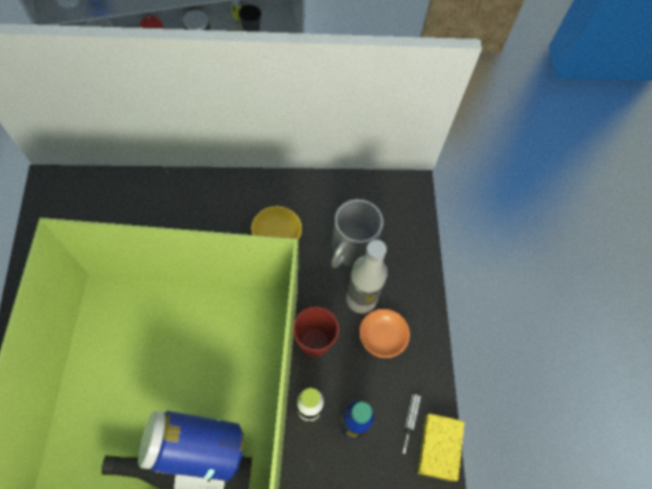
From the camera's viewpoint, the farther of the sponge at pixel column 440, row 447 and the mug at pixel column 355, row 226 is the mug.
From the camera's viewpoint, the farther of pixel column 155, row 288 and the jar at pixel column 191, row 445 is pixel column 155, row 288.
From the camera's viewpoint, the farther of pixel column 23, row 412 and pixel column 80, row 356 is pixel column 80, row 356.
